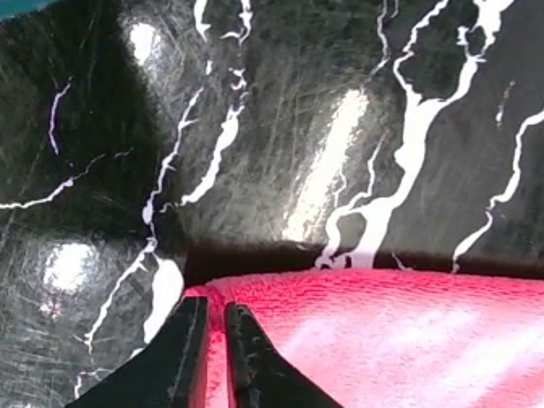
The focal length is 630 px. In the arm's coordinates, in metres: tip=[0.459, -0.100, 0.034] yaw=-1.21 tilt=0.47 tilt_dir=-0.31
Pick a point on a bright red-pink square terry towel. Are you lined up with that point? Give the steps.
Bright red-pink square terry towel: at (413, 348)
Where the gripper would land: (192, 273)
Gap right in the picture ≈ 0.068 m
Gap up in the picture ≈ -0.034 m
Picture right, in the arm's axes = (cos(yaw), sin(yaw)) = (cos(-1.21), sin(-1.21)) = (0.353, -0.936)
Picture up, in the arm's axes = (-sin(yaw), cos(yaw)) = (0.936, 0.353)
Move = gap right × picture right + gap up × picture up = 0.068 × (0.353, -0.936) + (-0.034) × (0.936, 0.353) = (-0.008, -0.076) m
Target = tip + move = (0.459, -0.100) + (-0.008, -0.076) = (0.451, -0.176) m
Length of the move = √((-0.008)² + (-0.076)²) = 0.076 m
Lined up (within 0.02 m)? 0.076 ≥ 0.02, so no
